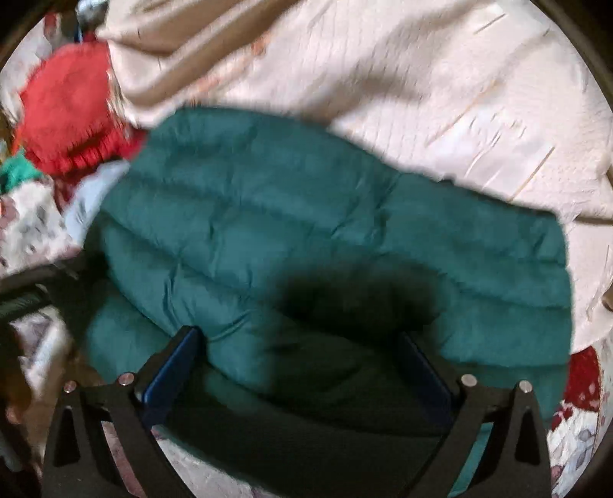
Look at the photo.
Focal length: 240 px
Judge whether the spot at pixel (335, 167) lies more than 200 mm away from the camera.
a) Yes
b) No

b) No

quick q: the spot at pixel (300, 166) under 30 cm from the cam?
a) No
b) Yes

b) Yes

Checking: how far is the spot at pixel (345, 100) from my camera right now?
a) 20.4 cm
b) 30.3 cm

a) 20.4 cm

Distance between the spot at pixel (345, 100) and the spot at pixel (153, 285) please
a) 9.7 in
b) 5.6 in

a) 9.7 in

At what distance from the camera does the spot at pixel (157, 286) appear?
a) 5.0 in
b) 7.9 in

a) 5.0 in

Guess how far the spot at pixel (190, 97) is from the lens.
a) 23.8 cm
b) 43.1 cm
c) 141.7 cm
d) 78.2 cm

a) 23.8 cm

